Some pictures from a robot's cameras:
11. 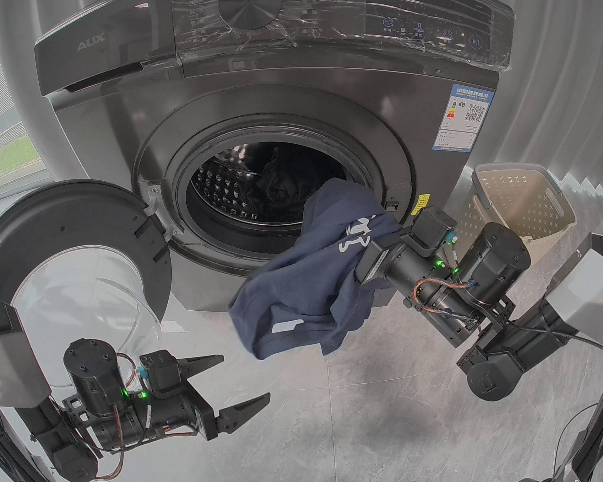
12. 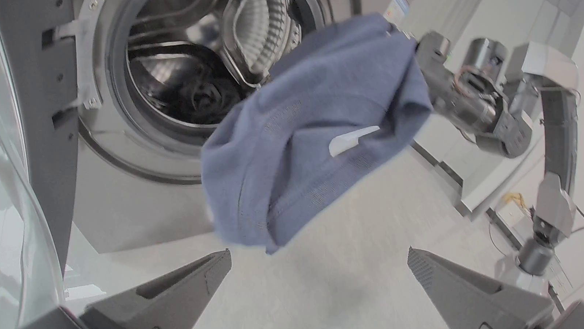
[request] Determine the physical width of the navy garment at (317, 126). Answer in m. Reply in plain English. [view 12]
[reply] Somewhere near 0.100 m.
